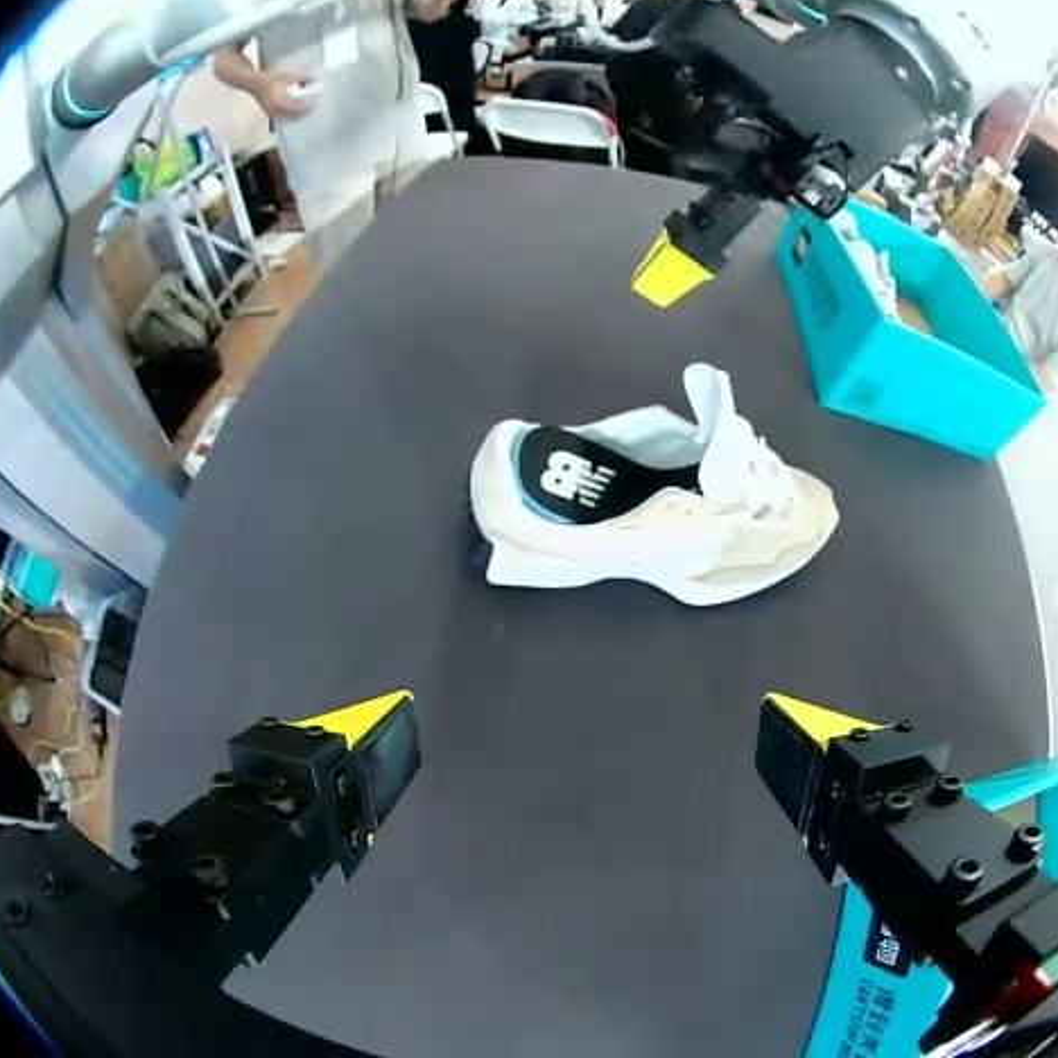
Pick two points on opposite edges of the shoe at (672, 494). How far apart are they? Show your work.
Real size ~ 21.2 cm
Edge pixels: (494, 548), (780, 462)
Apparent size = sqrt((780 - 494)**2 + (548 - 462)**2) = 299 px
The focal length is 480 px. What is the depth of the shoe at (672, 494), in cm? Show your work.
Distance = focal length * real size / apparent size = 480 * 21.2 / 299 = 34.0 cm
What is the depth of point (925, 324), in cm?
60.5
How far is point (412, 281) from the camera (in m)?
0.509
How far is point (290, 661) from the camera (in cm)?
30.4
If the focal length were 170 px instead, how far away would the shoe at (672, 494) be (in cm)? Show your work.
Distance = focal length * real size / apparent size = 170 * 21.2 / 299 = 12.1 cm
